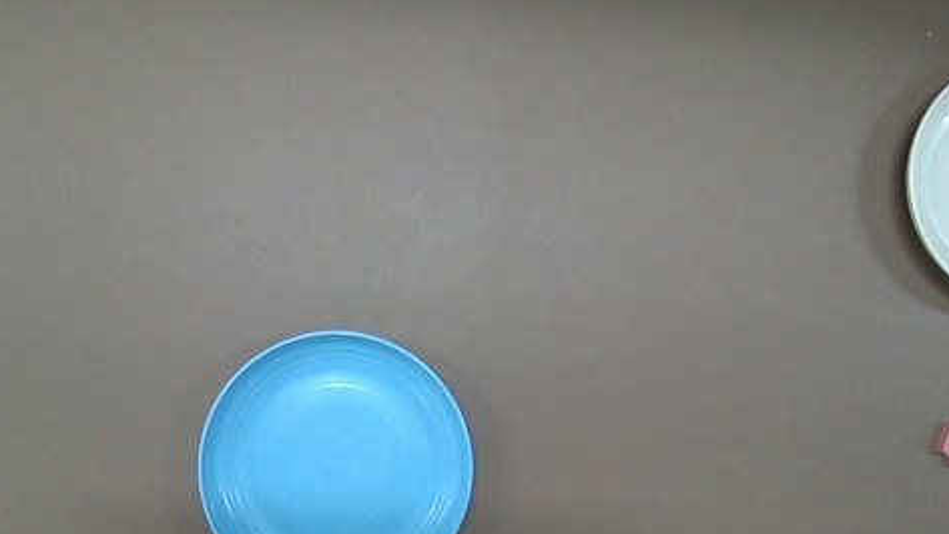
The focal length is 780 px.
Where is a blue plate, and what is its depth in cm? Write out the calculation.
Pixel: (336, 448)
Edge pixels: (199, 468), (472, 468)
Apparent span = 472 − 199 = 273 px
True span ≈ 19.8 cm
Depth = focal length × true span / apparent span = 780 × 19.8 / 273 = 56.6 cm
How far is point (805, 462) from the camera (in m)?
0.586
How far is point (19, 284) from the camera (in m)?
0.584
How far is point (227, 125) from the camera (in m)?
0.589
